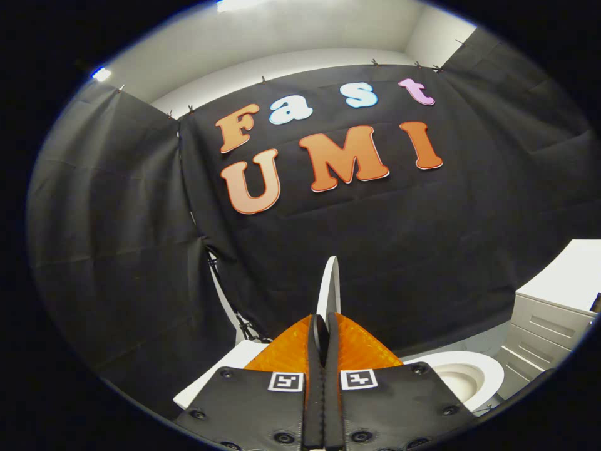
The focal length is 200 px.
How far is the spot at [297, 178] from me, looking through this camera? Approximately 98.7 cm.
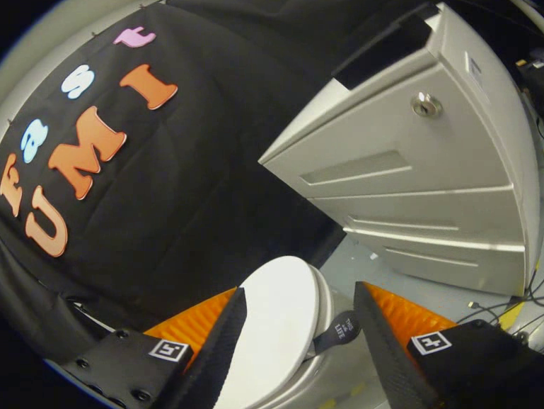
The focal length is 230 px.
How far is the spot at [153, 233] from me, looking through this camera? Approximately 91.9 cm.
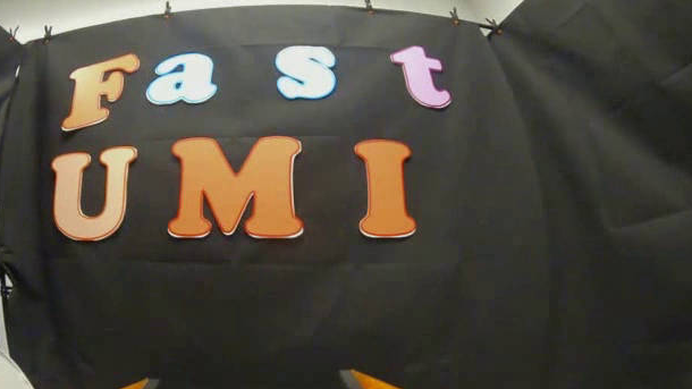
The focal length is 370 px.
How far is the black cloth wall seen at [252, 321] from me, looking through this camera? Approximately 92.7 cm.
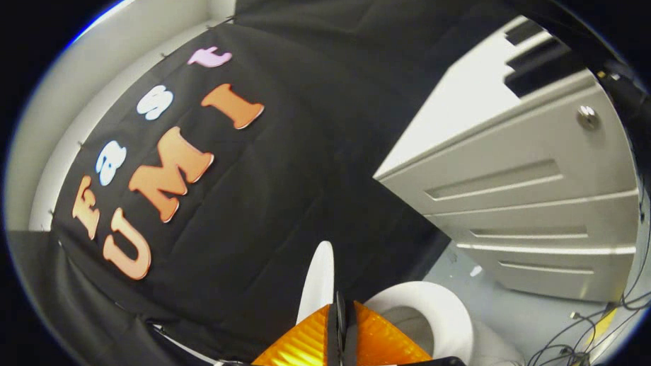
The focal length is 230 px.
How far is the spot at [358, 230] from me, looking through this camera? Approximately 98.5 cm.
